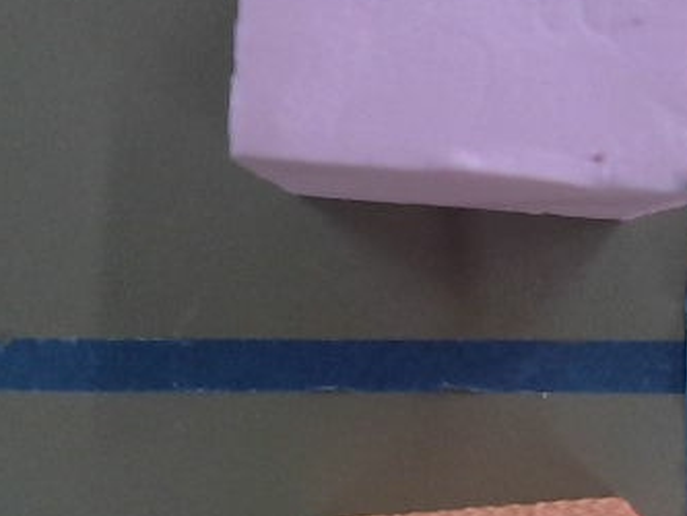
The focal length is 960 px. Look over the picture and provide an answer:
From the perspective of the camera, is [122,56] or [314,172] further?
[122,56]

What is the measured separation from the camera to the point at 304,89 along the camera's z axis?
0.122 m

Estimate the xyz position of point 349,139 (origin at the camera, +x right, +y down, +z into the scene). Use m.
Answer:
(0.001, -0.015, 0.121)

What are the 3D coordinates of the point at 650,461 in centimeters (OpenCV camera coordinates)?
(5.7, 3.8, 17.5)

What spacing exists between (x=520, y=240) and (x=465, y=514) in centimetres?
5.1

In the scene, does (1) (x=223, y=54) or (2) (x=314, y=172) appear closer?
(2) (x=314, y=172)

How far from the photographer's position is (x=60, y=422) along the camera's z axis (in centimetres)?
18.4

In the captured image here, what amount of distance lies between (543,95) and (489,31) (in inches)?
0.42

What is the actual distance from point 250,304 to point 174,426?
0.027m

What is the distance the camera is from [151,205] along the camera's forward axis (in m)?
0.184

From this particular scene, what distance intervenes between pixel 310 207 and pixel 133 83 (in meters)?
0.041

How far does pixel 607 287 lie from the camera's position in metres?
0.176

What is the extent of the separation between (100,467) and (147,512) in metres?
0.012

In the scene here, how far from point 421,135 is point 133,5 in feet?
0.287

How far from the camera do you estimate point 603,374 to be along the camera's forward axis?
0.176m

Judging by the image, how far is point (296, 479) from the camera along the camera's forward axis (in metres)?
0.181

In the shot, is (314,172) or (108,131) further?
(108,131)

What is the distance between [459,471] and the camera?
178 mm

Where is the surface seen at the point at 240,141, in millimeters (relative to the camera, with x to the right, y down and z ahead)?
(-13, -15, 123)

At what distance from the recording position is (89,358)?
7.25 inches

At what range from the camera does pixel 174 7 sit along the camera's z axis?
7.24 inches
